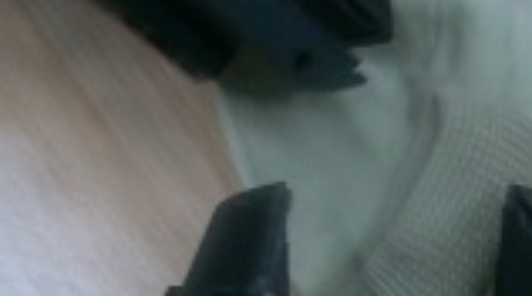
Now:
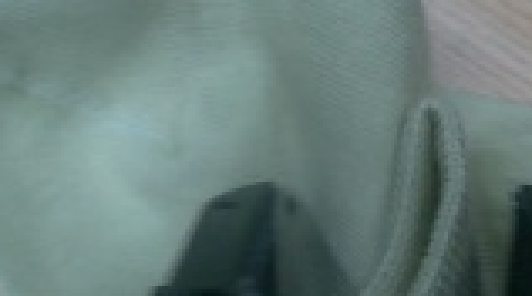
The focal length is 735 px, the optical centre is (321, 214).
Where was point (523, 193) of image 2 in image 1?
on the gripper
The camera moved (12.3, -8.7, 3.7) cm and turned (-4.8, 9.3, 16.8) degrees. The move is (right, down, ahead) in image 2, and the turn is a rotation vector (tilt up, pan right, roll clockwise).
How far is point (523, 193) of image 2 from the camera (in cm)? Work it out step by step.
In image 1: it moves with the camera, so can't triangulate
Depth by eye ≈ 9.1 cm
